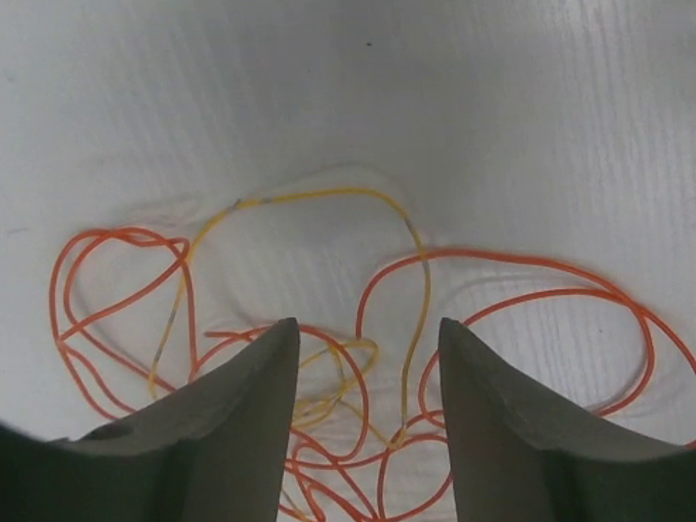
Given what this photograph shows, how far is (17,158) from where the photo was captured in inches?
7.33

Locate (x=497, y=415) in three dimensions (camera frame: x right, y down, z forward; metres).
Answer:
(0.022, 0.023, 0.081)

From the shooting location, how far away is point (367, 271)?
0.182 metres

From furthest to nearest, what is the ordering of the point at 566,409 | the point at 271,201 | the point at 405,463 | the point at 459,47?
the point at 405,463 > the point at 271,201 > the point at 459,47 > the point at 566,409

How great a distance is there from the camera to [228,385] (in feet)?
0.326

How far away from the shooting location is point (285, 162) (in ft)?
0.553

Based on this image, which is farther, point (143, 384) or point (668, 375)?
point (143, 384)

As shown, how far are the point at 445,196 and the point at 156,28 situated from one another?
0.314 ft

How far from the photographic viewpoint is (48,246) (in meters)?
0.202

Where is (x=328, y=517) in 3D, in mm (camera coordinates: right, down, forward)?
(-9, 117, 250)

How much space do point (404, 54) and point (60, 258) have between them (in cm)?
14.2

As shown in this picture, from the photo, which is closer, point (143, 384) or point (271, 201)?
point (271, 201)

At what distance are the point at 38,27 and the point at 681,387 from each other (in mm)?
233

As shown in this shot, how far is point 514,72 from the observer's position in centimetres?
14.4

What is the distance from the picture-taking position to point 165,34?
0.156 metres

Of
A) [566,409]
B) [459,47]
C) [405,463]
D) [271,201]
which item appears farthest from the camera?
[405,463]

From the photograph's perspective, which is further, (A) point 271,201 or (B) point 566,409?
(A) point 271,201

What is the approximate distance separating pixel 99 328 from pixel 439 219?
0.141 m

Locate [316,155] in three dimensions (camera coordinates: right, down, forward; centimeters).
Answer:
(-1.0, -3.2, 16.6)

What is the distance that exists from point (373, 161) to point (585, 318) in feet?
0.281

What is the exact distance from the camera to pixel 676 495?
3.3cm

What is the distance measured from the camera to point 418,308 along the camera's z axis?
7.30 inches

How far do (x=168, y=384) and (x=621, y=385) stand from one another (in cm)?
17.4
